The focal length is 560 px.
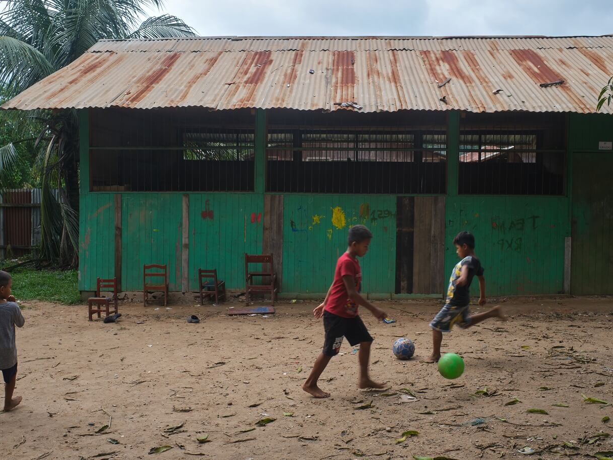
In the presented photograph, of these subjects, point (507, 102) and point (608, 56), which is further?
point (608, 56)

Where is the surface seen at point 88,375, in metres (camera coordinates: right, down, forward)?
(-2.08, 1.39, 5.36)

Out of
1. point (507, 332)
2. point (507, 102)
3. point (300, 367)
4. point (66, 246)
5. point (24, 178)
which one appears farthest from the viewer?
point (24, 178)

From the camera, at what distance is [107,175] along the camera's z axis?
32.3 feet

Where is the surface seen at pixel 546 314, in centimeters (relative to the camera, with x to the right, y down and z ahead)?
(348, 123, 816)

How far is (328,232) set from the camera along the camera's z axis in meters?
9.31

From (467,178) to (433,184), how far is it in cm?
60

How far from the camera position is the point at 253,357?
19.5ft

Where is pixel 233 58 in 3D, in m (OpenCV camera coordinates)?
(-1.42, -3.33, 10.91)

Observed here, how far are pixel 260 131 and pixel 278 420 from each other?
241 inches

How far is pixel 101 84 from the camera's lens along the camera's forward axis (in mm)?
9483

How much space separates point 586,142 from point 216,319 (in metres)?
6.53

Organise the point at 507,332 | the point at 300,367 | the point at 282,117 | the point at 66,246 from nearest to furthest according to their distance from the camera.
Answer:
the point at 300,367 < the point at 507,332 < the point at 282,117 < the point at 66,246

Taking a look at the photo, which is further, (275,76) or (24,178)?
(24,178)

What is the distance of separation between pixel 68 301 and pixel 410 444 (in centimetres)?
763

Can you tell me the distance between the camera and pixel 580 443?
3.49m

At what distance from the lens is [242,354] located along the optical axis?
6.13 metres

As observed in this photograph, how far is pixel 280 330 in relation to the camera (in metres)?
7.39

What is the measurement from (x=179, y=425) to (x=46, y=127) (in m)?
11.4

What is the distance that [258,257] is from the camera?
9.18m

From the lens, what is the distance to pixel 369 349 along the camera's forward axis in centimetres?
451

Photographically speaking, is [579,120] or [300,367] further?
[579,120]

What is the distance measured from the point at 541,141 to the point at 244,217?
17.1 feet
